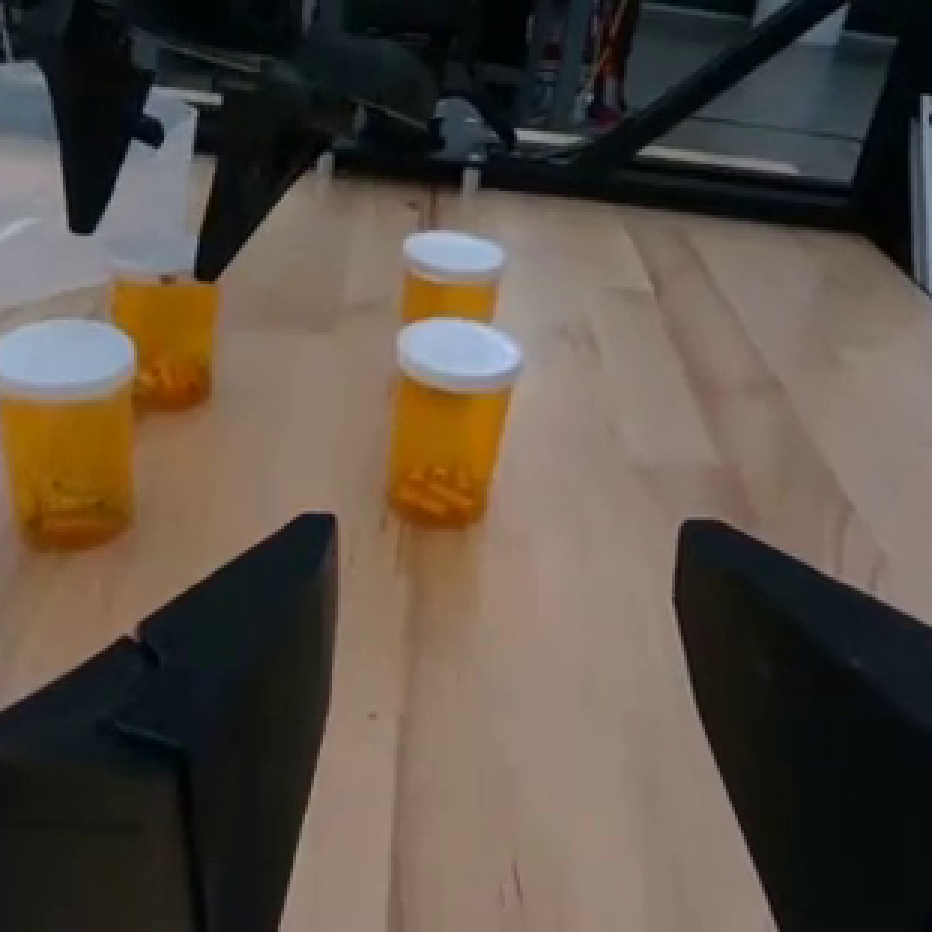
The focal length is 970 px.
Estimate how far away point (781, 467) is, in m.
0.42
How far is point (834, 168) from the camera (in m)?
2.18
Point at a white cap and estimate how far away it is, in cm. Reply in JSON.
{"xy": [458, 350], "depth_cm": 33.7}
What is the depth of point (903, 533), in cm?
39.0
